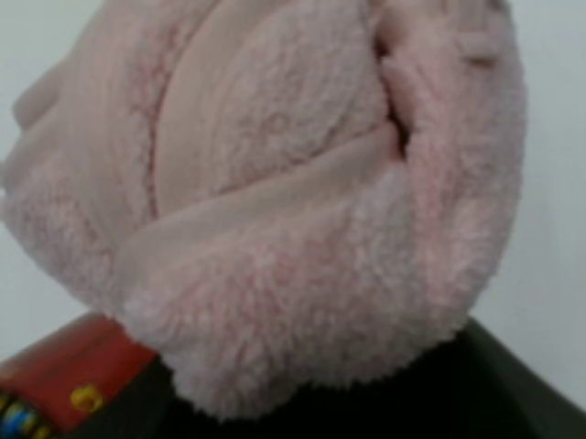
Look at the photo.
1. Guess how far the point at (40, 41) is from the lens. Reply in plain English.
About 0.247 m.
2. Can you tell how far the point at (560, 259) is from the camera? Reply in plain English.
That's 0.198 m.
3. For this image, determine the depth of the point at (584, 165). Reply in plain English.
It's 0.190 m away.
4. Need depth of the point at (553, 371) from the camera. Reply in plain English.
About 0.204 m.
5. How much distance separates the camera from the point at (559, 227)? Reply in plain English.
The point at (559, 227) sits about 0.196 m away.
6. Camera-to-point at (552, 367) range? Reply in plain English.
That's 0.204 m.
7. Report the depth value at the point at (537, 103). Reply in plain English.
Maybe 0.192 m.
